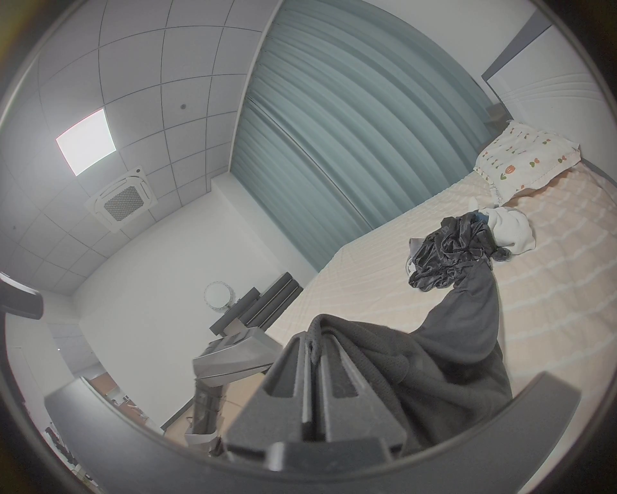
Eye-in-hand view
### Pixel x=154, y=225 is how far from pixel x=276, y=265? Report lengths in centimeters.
My estimate is 261.8 centimeters.

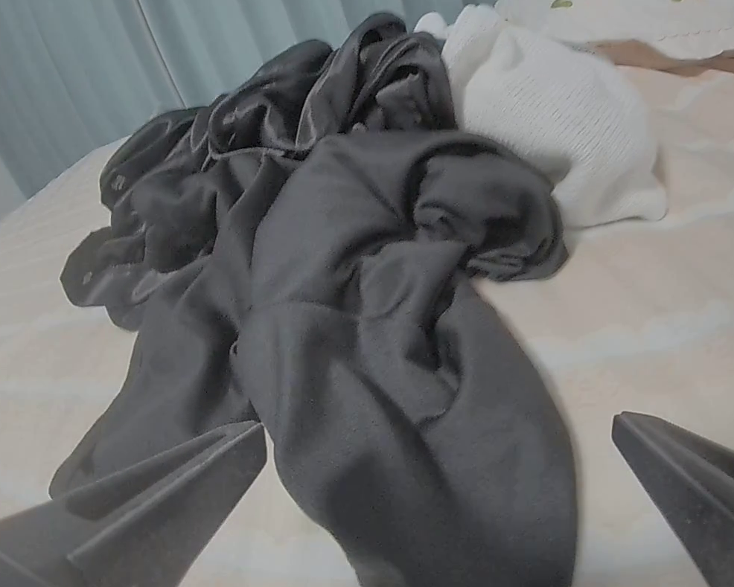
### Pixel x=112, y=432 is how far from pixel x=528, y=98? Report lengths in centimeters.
My estimate is 26.5 centimeters.

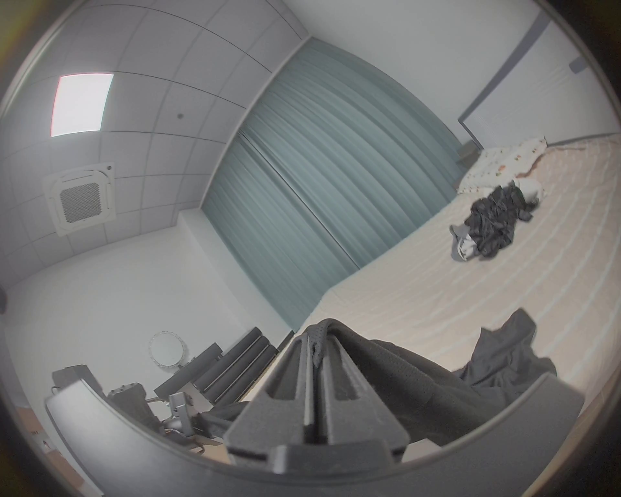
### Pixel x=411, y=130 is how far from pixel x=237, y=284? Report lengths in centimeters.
My estimate is 310.5 centimeters.

